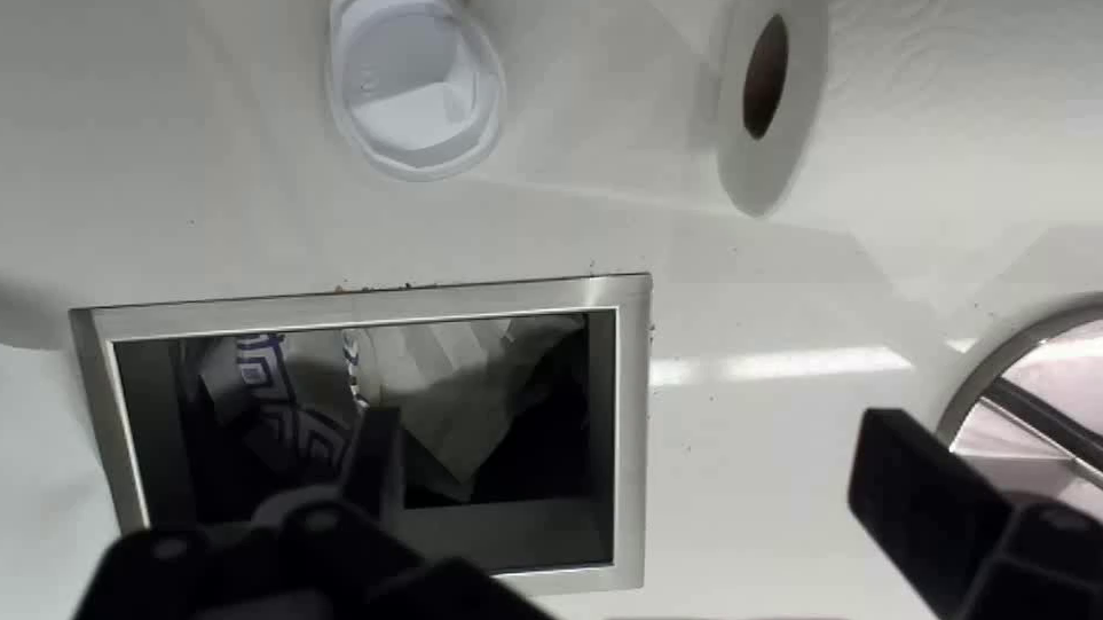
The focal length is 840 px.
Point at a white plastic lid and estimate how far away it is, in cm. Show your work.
Position in the image: (418, 87)
Edge pixels: (328, 71), (502, 71)
Size in the image = 502 - 328 = 174 px
True size ≈ 7.6 cm
Distance from the camera = focal length × true size / size in the image = 840 × 7.6 / 174 = 36.7 cm
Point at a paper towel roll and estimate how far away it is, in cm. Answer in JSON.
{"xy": [952, 73], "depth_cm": 28.8}
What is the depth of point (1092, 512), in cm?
48.0
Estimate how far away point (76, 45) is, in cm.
37.0
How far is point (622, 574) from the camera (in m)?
0.48
